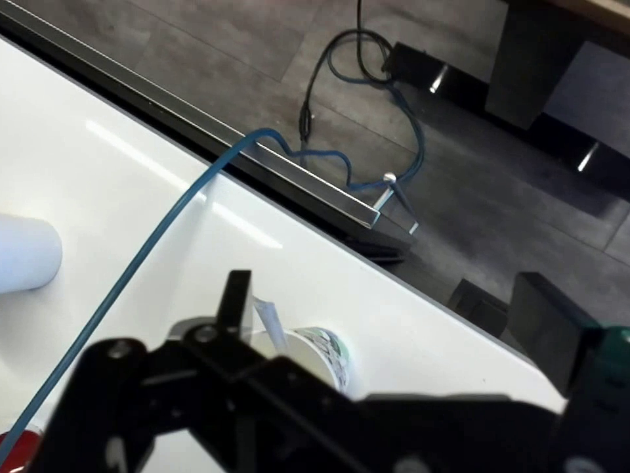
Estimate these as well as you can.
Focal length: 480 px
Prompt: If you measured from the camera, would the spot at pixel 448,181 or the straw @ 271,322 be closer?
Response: The straw @ 271,322

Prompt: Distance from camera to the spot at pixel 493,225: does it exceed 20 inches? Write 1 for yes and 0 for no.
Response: 1

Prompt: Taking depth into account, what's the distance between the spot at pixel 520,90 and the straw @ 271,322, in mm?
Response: 749 millimeters

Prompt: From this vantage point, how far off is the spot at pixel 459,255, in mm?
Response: 1232 millimeters

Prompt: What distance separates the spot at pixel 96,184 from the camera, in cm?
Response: 48 centimeters

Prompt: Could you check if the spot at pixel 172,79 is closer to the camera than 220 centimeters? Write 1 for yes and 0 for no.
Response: 1

